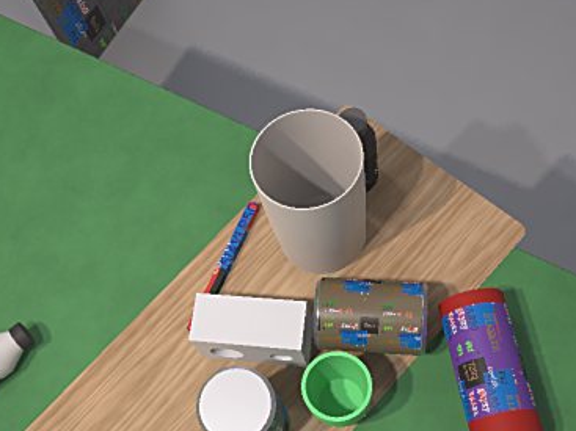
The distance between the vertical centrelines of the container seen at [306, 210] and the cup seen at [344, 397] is 0.19 metres.
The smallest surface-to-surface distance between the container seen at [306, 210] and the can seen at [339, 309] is 0.02 metres.
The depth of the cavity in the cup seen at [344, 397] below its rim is 0.07 metres.
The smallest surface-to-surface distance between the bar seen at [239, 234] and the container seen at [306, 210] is 0.03 metres.
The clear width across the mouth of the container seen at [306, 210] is 0.10 metres.
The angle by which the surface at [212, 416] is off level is 0°.
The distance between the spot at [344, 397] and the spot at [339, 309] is 0.10 metres.
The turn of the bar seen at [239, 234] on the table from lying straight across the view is 66°.
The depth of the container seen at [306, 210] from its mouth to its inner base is 0.17 metres.
